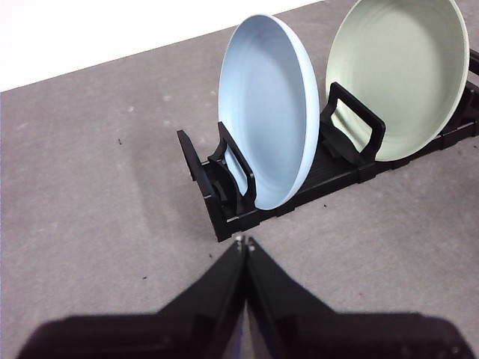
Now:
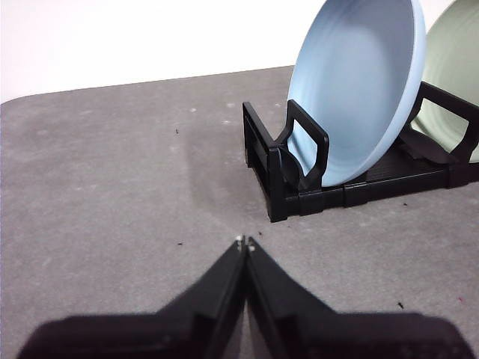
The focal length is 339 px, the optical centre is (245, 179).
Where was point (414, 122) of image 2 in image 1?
[334, 113]
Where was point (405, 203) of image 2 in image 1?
[325, 205]
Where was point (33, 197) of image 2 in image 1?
[2, 245]
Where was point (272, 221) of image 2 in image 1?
[219, 240]
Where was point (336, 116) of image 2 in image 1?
[261, 136]
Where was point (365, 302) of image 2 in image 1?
hidden
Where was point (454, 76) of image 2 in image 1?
[365, 70]
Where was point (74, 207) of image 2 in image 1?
[43, 252]
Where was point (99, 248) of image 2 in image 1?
[77, 294]
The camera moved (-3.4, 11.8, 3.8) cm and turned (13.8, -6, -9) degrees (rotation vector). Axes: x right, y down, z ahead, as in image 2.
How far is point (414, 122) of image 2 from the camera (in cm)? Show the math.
In image 1: (334, 113)
Lens distortion: small
With the camera's turn undone = (334, 113) rotated by (-13.8, 6, 9) degrees = (375, 212)
Shift in y = 212 − 122 = 90 px
Pixels from centre = 212 − 179 = 33 px
Depth = (focal length × move down − pixels from centre × move ahead) / shift = (339 × 11.8 − 33 × 3.8) / 90 = (4000.2 − 125.4) / 90 = 3874.8 / 90 = 43.1 cm
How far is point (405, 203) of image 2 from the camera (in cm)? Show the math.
In image 1: (325, 205)
Lens distortion: small
With the camera's turn undone = (325, 205) rotated by (-13.8, 6, 9) degrees = (357, 309)
Shift in y = 309 − 203 = 106 px
Pixels from centre = 309 − 179 = 130 px
Depth = (focal length × move down − pixels from centre × move ahead) / shift = (339 × 11.8 − 130 × 3.8) / 106 = (4000.2 − 494) / 106 = 3506.2 / 106 = 33.1 cm
